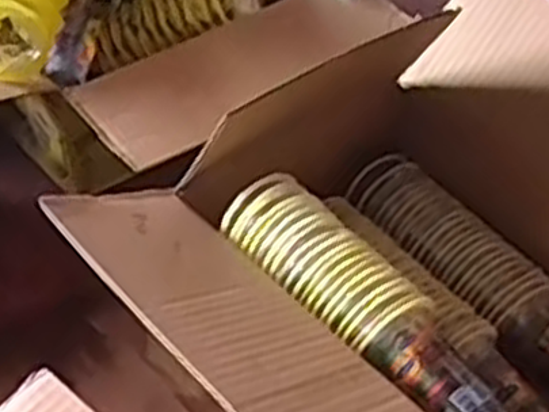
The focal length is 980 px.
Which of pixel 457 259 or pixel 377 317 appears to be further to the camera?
pixel 457 259

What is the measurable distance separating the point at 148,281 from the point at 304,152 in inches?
9.67

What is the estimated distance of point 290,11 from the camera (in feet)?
3.090

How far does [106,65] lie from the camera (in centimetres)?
95.1

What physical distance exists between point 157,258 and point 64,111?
0.913ft

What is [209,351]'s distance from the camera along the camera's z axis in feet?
1.849

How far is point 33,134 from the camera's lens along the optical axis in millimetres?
944

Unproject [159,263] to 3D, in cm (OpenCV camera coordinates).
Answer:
(-7.4, 3.7, 62.2)

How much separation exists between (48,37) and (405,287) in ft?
1.252

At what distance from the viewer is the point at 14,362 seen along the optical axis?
2.529 ft

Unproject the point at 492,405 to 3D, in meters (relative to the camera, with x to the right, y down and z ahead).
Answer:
(0.132, 0.121, 0.604)

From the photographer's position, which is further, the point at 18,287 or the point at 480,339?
the point at 18,287

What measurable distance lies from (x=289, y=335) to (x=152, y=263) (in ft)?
0.321

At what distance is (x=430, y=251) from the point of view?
0.800m

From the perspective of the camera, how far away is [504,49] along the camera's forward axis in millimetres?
794

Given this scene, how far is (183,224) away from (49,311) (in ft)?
0.627

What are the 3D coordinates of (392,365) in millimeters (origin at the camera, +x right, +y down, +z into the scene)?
(75, 101, 627)

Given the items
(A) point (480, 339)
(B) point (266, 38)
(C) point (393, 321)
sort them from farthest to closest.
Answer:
(B) point (266, 38) → (A) point (480, 339) → (C) point (393, 321)

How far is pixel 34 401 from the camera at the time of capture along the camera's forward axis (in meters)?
0.559

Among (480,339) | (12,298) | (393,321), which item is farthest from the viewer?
(12,298)

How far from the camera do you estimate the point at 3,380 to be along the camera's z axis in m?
0.761

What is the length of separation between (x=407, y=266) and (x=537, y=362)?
0.390ft

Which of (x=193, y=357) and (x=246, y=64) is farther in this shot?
(x=246, y=64)
